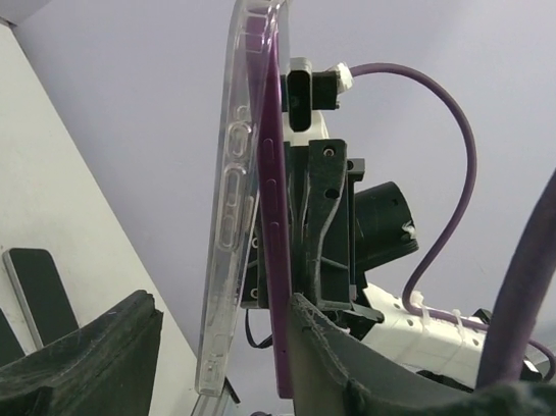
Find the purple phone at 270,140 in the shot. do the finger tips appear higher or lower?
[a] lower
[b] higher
a
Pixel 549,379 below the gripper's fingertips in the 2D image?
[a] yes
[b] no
a
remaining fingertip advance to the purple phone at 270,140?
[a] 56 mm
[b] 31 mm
b
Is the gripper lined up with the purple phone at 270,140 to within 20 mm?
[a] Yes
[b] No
b
